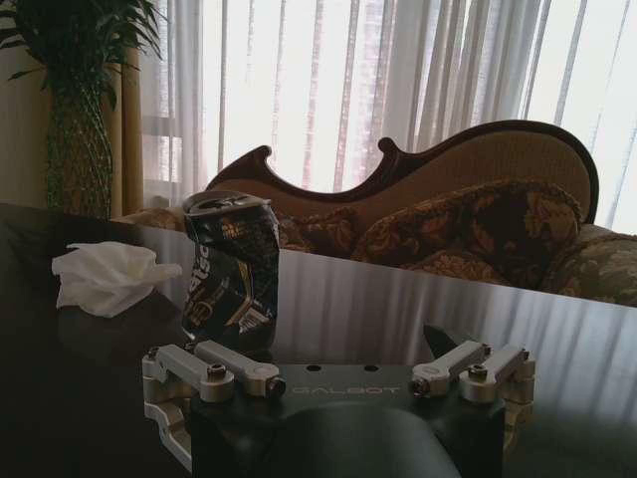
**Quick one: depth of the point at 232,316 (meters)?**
0.233 meters

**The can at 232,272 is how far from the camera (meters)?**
0.229 meters

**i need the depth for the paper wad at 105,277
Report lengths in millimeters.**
304 millimeters

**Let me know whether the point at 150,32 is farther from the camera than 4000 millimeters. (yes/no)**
no

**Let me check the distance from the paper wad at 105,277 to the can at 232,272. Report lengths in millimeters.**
139 millimeters

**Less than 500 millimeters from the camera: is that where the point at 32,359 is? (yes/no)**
yes

